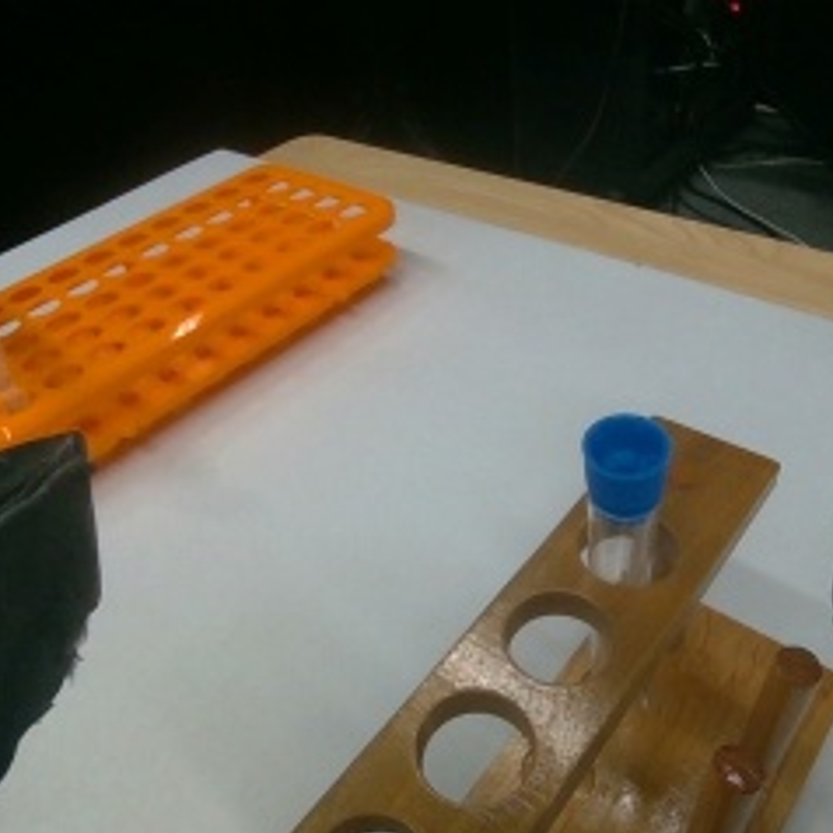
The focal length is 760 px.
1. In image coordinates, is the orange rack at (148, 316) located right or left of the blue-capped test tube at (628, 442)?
left
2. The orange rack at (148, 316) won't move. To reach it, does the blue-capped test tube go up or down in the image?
up
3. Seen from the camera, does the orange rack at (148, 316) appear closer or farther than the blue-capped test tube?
farther
